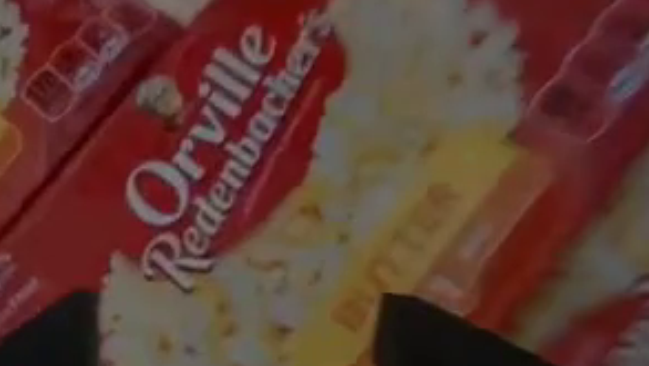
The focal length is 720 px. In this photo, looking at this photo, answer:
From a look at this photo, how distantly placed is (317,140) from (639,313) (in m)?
0.072

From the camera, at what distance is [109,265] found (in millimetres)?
163

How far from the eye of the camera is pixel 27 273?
0.165m

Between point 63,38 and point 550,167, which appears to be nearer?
point 550,167

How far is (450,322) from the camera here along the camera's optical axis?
0.312ft

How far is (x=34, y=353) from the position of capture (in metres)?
0.076

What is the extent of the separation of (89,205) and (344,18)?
77 mm

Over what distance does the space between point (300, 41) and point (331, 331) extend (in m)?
0.071

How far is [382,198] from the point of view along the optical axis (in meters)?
0.159

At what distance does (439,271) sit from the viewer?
0.152m

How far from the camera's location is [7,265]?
0.167 metres

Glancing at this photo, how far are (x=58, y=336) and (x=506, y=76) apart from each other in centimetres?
11.7

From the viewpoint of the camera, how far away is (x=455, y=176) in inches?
6.23

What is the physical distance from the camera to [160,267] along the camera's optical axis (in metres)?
0.161

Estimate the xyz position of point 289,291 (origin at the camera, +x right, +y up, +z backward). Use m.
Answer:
(-0.008, -0.023, -0.154)

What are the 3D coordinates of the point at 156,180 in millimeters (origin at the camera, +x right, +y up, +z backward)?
(-41, 1, -170)

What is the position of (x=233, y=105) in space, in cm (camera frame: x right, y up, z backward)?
(-2.2, 1.9, -17.4)

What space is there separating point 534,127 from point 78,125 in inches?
4.27

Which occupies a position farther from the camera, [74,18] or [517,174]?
[74,18]

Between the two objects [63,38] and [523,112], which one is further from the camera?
[63,38]
